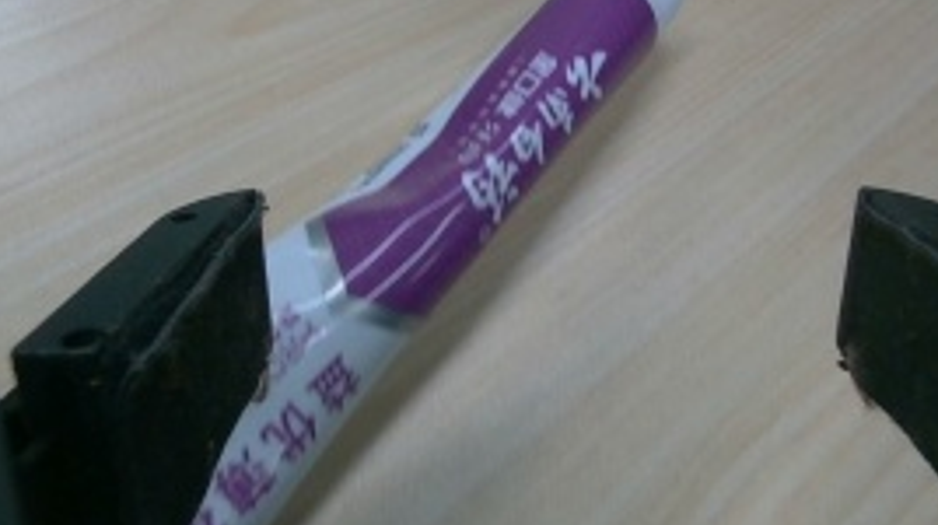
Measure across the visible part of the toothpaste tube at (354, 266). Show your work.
Actual span ≈ 2.9 cm
Endpoints: (302, 225), (422, 321)
Span in the image = √((422 - 302)² + (321 - 225)²) = 154 px
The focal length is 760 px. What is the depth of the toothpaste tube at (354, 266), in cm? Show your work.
Depth = focal length · actual span / span in the image = 760 · 2.9 / 154 = 14.3 cm
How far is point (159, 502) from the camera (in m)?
0.068
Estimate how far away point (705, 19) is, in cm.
23.3
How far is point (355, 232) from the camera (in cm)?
14.1
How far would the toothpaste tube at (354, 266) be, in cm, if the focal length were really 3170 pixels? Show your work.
Depth = focal length · actual span / span in the image = 3170 · 2.9 / 154 = 59.7 cm
